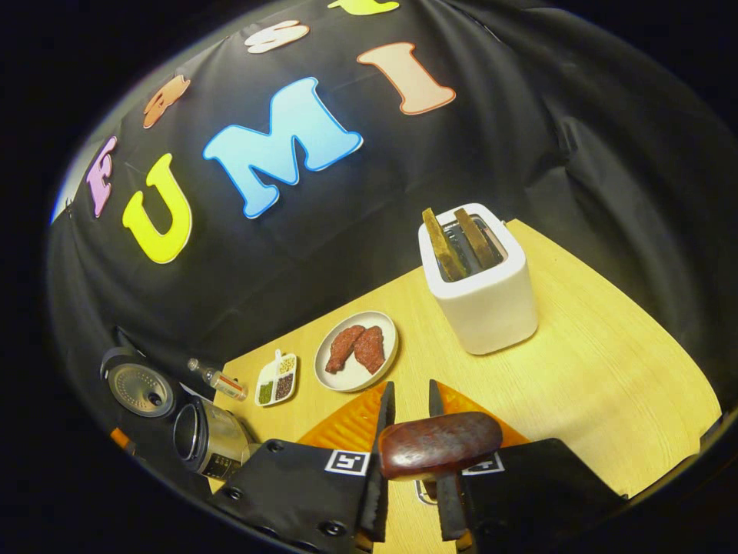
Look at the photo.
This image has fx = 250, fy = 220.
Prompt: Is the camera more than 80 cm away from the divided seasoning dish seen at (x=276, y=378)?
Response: no

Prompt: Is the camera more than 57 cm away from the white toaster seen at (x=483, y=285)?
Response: no

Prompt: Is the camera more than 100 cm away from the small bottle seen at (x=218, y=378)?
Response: no

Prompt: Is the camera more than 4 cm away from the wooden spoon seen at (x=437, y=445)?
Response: yes

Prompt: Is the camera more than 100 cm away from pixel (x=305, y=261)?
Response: no

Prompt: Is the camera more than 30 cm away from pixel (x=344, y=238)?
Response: yes

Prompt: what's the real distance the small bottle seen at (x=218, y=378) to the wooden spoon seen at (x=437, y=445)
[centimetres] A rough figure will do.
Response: 68

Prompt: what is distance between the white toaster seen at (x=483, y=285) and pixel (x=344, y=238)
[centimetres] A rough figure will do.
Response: 43

